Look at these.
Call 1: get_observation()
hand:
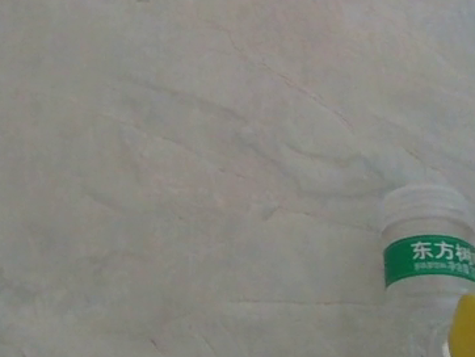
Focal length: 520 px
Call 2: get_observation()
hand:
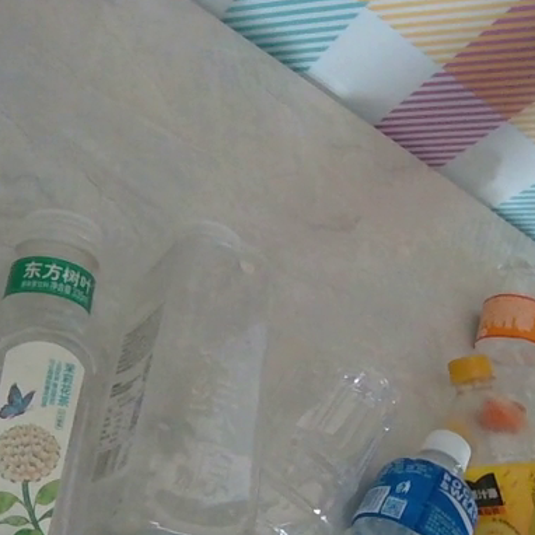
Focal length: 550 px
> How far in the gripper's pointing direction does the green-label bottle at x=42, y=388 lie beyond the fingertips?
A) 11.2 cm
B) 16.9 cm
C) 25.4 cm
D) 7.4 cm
A
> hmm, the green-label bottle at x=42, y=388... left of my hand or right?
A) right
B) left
B
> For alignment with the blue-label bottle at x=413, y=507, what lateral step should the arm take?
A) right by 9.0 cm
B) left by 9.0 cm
A
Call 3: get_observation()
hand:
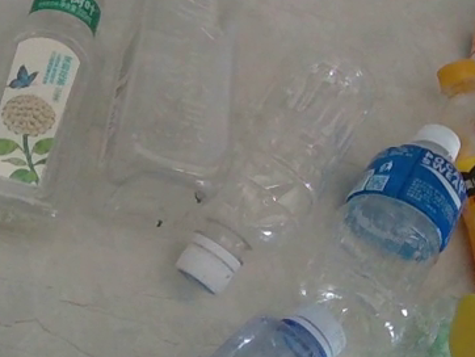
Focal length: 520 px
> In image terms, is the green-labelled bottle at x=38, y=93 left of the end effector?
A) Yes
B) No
A
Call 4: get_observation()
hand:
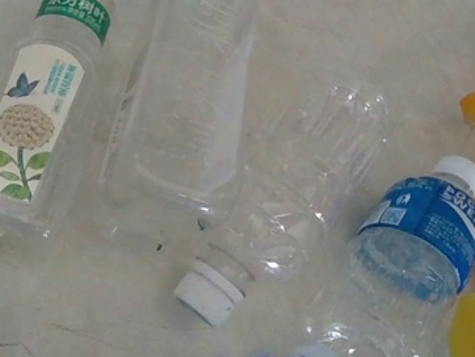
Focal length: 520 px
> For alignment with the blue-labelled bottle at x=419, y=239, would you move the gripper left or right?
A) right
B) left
A
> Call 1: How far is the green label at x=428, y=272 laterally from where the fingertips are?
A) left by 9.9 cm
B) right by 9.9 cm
B
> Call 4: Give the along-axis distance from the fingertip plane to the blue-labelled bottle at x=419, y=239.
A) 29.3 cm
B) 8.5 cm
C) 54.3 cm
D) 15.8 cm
D
